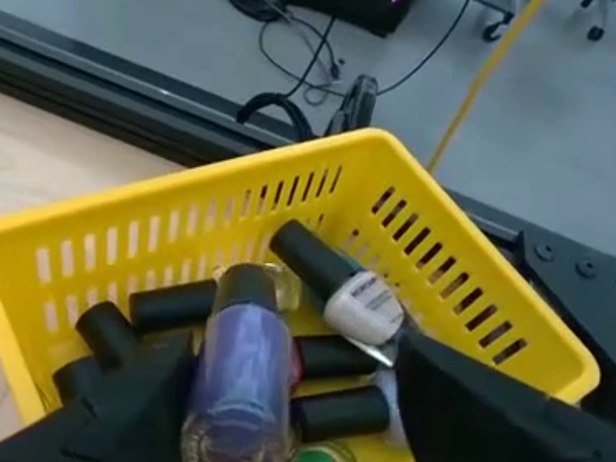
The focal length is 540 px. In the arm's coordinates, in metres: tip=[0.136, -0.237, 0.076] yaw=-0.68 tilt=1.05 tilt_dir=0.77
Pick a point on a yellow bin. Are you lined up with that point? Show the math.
Yellow bin: at (58, 257)
Where the gripper would land if lowered vertically: (291, 351)
Error right in the image ≈ -0.057 m
Error up in the image ≈ 0.044 m
Image right, in the arm's axes = (cos(yaw), sin(yaw)) = (cos(-0.68), sin(-0.68)) = (0.778, -0.629)
Image up, in the arm's axes = (-sin(yaw), cos(yaw)) = (0.629, 0.778)
Move = error right × image right + error up × image up = -0.057 × (0.778, -0.629) + 0.044 × (0.629, 0.778) = (-0.017, 0.070) m
New position = tip + move = (0.136, -0.237) + (-0.017, 0.070) = (0.119, -0.167) m
Length of the move = √((-0.017)² + 0.070²) = 0.072 m
Lined up (within 0.02 m)? 0.072 ≥ 0.02, so no
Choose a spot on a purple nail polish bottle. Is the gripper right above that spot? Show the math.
Purple nail polish bottle: at (234, 433)
Where the gripper would land if lowered vertically: (291, 351)
Error right in the image ≈ -0.014 m
Error up in the image ≈ -0.021 m
Image right, in the arm's axes = (cos(yaw), sin(yaw)) = (cos(-0.68), sin(-0.68)) = (0.778, -0.629)
Image up, in the arm's axes = (-sin(yaw), cos(yaw)) = (0.629, 0.778)
Move = error right × image right + error up × image up = -0.014 × (0.778, -0.629) + (-0.021) × (0.629, 0.778) = (-0.024, -0.008) m
New position = tip + move = (0.136, -0.237) + (-0.024, -0.008) = (0.112, -0.245) m
Length of the move = √((-0.024)² + (-0.008)²) = 0.025 m
Lined up (within 0.02 m)? 0.025 ≥ 0.02, so no
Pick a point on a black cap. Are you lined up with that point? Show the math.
Black cap: at (312, 259)
Where the gripper would land if lowered vertically: (291, 351)
Error right in the image ≈ 0.026 m
Error up in the image ≈ 0.067 m
Image right, in the arm's axes = (cos(yaw), sin(yaw)) = (cos(-0.68), sin(-0.68)) = (0.778, -0.629)
Image up, in the arm's axes = (-sin(yaw), cos(yaw)) = (0.629, 0.778)
Move = error right × image right + error up × image up = 0.026 × (0.778, -0.629) + 0.067 × (0.629, 0.778) = (0.062, 0.036) m
New position = tip + move = (0.136, -0.237) + (0.062, 0.036) = (0.198, -0.201) m
Length of the move = √(0.062² + 0.036²) = 0.072 m
Lined up (within 0.02 m)? 0.072 ≥ 0.02, so no
